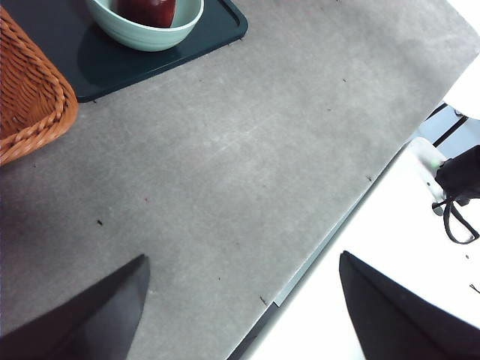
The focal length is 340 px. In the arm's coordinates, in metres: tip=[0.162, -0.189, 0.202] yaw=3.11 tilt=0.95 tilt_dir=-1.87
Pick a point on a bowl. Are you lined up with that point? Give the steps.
Bowl: pixel (139, 37)
Going straight down, the gripper lands at: (167, 330)
Gap right in the image ~ -0.065 m
Gap up in the image ~ 0.251 m
Image right, in the arm's axes = (cos(yaw), sin(yaw)) = (cos(3.11), sin(3.11)) = (-1.000, 0.032)
Image up, in the arm's axes = (-sin(yaw), cos(yaw)) = (-0.032, -1.000)
Move = gap right * image right + gap up * image up = -0.065 * (-1.000, 0.032) + 0.251 * (-0.032, -1.000) = (0.057, -0.253) m
Goal = tip + move = (0.162, -0.189) + (0.057, -0.253) = (0.219, -0.442) m
Distance to move = sqrt(0.057**2 + (-0.253)**2) = 0.259 m
Lined up (within 0.02 m)? 0.259 >= 0.02, so no
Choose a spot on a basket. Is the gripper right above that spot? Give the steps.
Basket: pixel (39, 105)
Going straight down, the gripper lands at: (167, 330)
Gap right in the image ~ -0.124 m
Gap up in the image ~ 0.149 m
Image right, in the arm's axes = (cos(yaw), sin(yaw)) = (cos(3.11), sin(3.11)) = (-1.000, 0.032)
Image up, in the arm's axes = (-sin(yaw), cos(yaw)) = (-0.032, -1.000)
Move = gap right * image right + gap up * image up = -0.124 * (-1.000, 0.032) + 0.149 * (-0.032, -1.000) = (0.119, -0.153) m
Goal = tip + move = (0.162, -0.189) + (0.119, -0.153) = (0.281, -0.342) m
Distance to move = sqrt(0.119**2 + (-0.153)**2) = 0.194 m
Lined up (within 0.02 m)? 0.194 >= 0.02, so no
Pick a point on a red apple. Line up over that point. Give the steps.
Red apple: pixel (151, 13)
Going straight down, the gripper lands at: (167, 330)
Gap right in the image ~ -0.059 m
Gap up in the image ~ 0.285 m
Image right, in the arm's axes = (cos(yaw), sin(yaw)) = (cos(3.11), sin(3.11)) = (-1.000, 0.032)
Image up, in the arm's axes = (-sin(yaw), cos(yaw)) = (-0.032, -1.000)
Move = gap right * image right + gap up * image up = -0.059 * (-1.000, 0.032) + 0.285 * (-0.032, -1.000) = (0.050, -0.287) m
Goal = tip + move = (0.162, -0.189) + (0.050, -0.287) = (0.212, -0.476) m
Distance to move = sqrt(0.050**2 + (-0.287)**2) = 0.291 m
Already lined up (within 0.02 m)? 0.291 >= 0.02, so no
